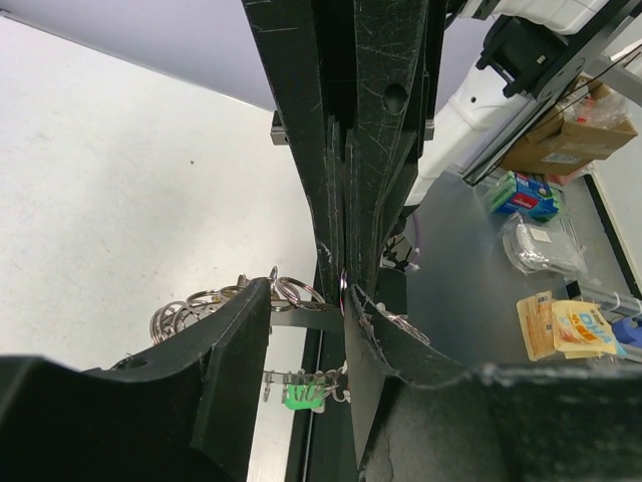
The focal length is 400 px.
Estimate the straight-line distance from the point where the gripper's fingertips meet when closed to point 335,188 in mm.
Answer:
41

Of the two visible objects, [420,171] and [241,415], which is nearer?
[241,415]

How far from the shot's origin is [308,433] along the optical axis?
49.3 centimetres

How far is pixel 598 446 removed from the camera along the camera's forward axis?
0.030 m

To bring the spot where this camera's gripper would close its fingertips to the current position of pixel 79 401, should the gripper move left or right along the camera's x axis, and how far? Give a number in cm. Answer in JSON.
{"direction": "left", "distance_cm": 1.9}

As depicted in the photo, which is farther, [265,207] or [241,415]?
[265,207]

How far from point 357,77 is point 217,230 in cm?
49.9

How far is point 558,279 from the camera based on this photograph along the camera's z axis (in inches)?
31.21

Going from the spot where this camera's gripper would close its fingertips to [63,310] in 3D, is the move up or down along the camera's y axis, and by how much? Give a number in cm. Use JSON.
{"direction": "down", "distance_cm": 6.2}

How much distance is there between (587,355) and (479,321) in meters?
0.178

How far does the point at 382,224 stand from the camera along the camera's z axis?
171 millimetres

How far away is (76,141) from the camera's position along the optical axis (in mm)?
603

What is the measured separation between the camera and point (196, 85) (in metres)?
0.756

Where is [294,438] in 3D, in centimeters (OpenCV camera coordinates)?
(-3.0, 23.7, 48.4)

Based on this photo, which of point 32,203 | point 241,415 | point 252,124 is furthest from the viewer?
point 252,124

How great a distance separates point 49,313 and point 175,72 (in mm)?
547

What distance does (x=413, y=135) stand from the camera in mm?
169

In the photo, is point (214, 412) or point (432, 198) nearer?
point (214, 412)

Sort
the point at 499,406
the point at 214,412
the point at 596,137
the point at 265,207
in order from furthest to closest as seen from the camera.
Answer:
the point at 596,137, the point at 265,207, the point at 214,412, the point at 499,406

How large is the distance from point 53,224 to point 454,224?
2.243ft

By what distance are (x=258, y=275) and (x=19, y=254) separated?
0.304 meters

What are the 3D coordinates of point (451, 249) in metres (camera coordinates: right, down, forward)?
(0.253, 0.008, 0.751)

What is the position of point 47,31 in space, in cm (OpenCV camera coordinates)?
(-49.6, -39.0, 71.3)

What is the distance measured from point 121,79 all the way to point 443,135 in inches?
22.59

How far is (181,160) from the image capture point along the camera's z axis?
65.0cm

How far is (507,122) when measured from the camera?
30.30 inches

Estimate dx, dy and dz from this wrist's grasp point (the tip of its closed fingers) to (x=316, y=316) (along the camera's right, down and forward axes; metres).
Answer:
(0.004, 0.012, 0.013)
